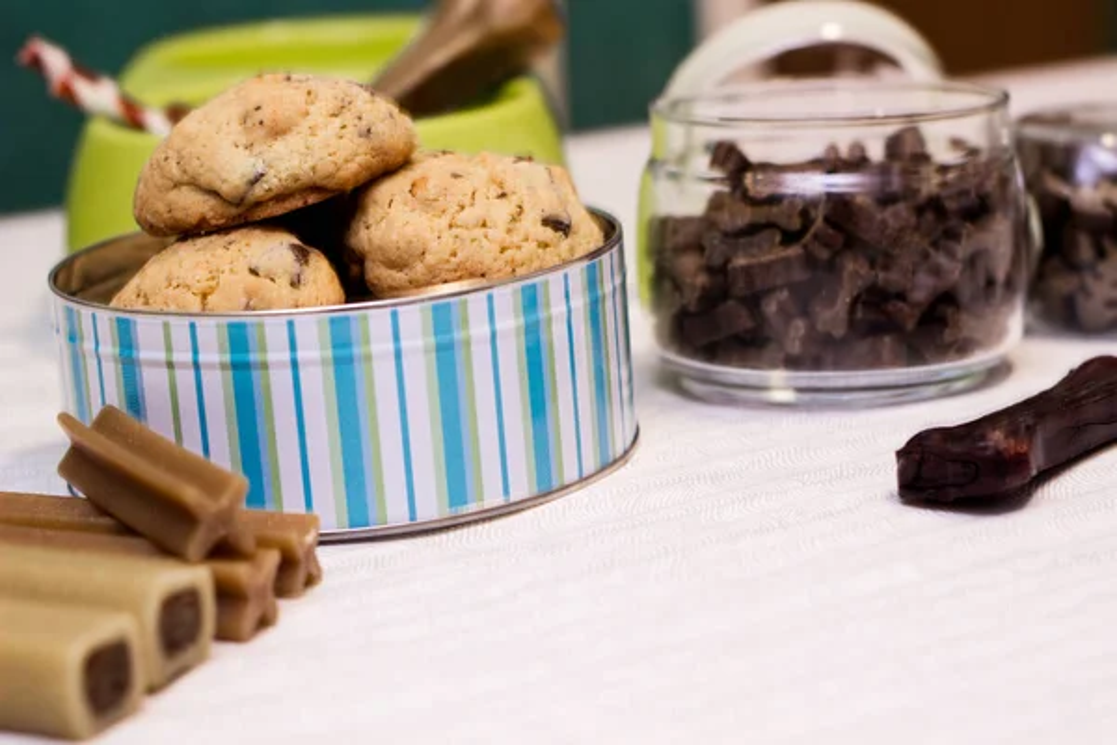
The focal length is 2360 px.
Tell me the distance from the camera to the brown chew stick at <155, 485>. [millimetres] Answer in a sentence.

The range from the camera to the brown chew stick at <155, 485> is 490 mm.

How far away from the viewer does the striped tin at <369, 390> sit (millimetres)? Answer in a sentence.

Seen from the camera, the striped tin at <369, 390> lies at a depth of 530 mm.

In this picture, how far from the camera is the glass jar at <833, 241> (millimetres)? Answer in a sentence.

Along the camera's viewing axis, the glass jar at <833, 241> is 593 mm out.

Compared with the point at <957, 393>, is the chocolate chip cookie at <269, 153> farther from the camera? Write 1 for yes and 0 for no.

0

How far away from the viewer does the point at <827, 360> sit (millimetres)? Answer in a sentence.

From the viewpoint of this photo, the point at <827, 360> is 602 mm away.

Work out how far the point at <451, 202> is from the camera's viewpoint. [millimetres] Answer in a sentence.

The photo places the point at <451, 202> at a depth of 545 mm.

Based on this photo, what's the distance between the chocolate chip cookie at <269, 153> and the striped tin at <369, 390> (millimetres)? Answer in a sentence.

Between the chocolate chip cookie at <269, 153> and the striped tin at <369, 390>, the distance is 58 mm.

